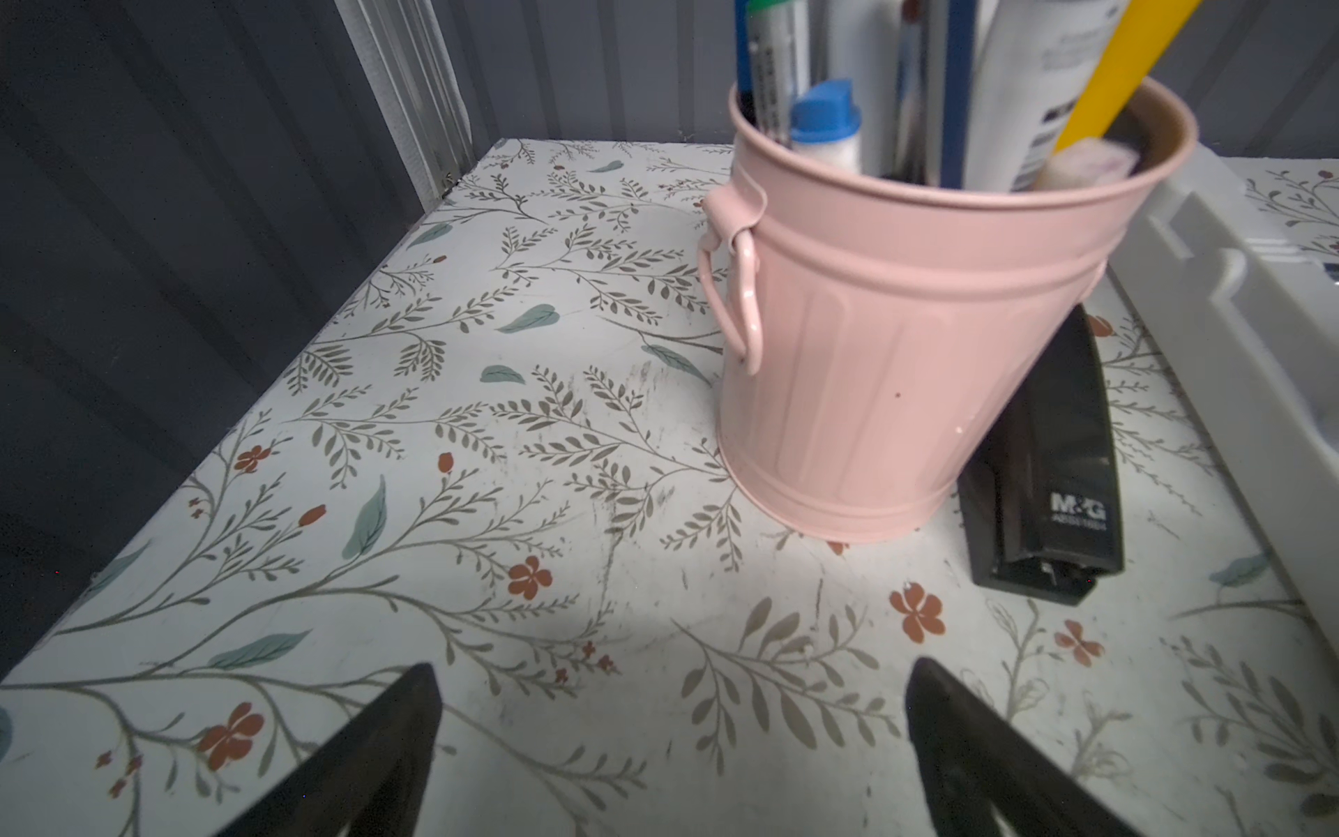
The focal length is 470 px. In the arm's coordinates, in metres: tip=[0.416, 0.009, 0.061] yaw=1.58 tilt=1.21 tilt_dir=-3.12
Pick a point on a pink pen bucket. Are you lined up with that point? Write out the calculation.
Pink pen bucket: pixel (906, 347)
Spot straight below the gripper: (677, 735)
Error right in the image ≈ 0.053 m
Error up in the image ≈ 0.053 m
Image right, in the arm's axes = (cos(yaw), sin(yaw)) = (cos(1.58), sin(1.58)) = (-0.009, 1.000)
Image up, in the arm's axes = (-sin(yaw), cos(yaw)) = (-1.000, -0.009)
Move = error right · image right + error up · image up = 0.053 · (-0.009, 1.000) + 0.053 · (-1.000, -0.009) = (-0.053, 0.053) m
Goal = tip + move = (0.416, 0.009) + (-0.053, 0.053) = (0.363, 0.062) m
Distance to move = √((-0.053)² + 0.053²) = 0.075 m
Lined up (within 0.02 m)? 0.075 ≥ 0.02, so no
